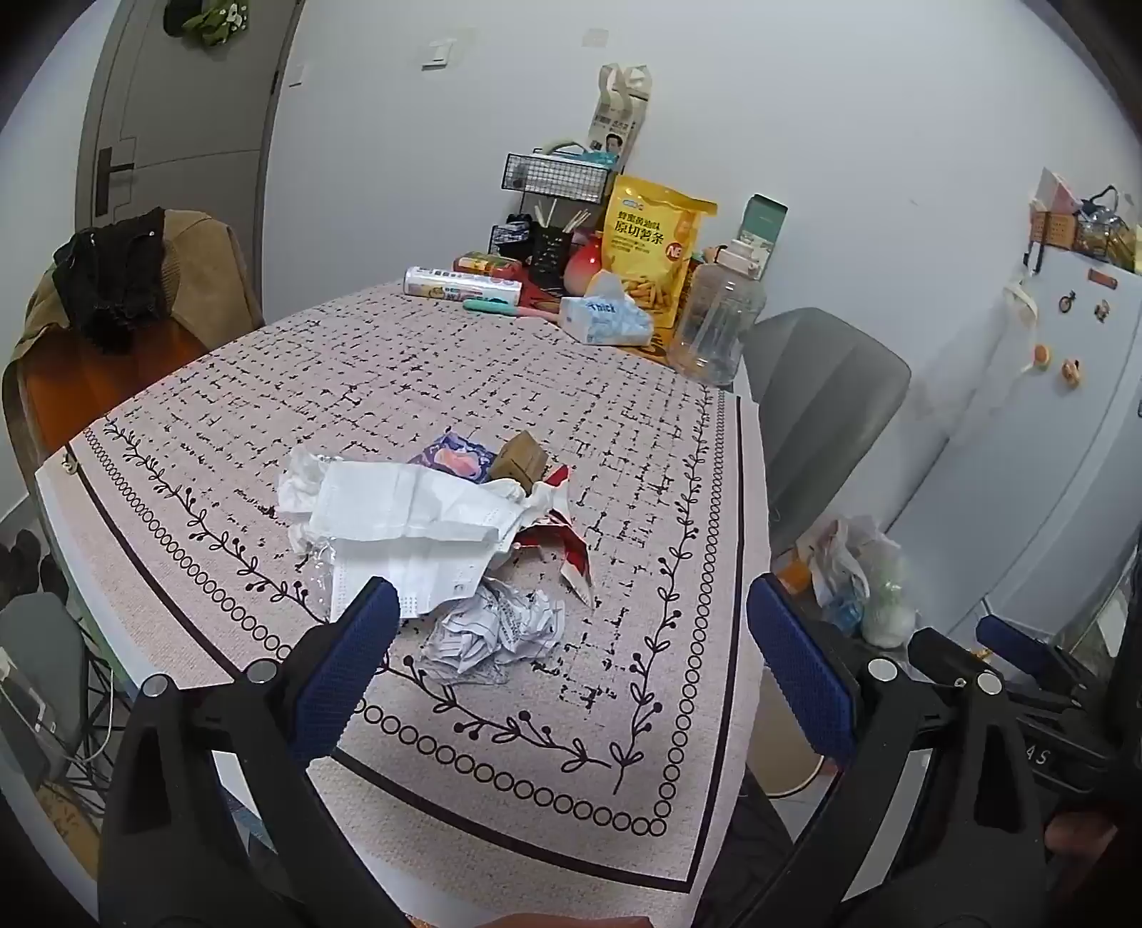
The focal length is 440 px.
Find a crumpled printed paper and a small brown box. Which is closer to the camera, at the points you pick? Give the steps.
Crumpled printed paper: pixel (500, 629), depth ≈ 20.8 cm
Small brown box: pixel (519, 461), depth ≈ 33.5 cm
Depths: 20.8 < 33.5
Answer: crumpled printed paper
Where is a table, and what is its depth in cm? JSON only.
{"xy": [429, 372], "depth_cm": 48.4}
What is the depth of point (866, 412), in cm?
67.3
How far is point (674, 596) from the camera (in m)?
0.307
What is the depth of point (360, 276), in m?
1.319
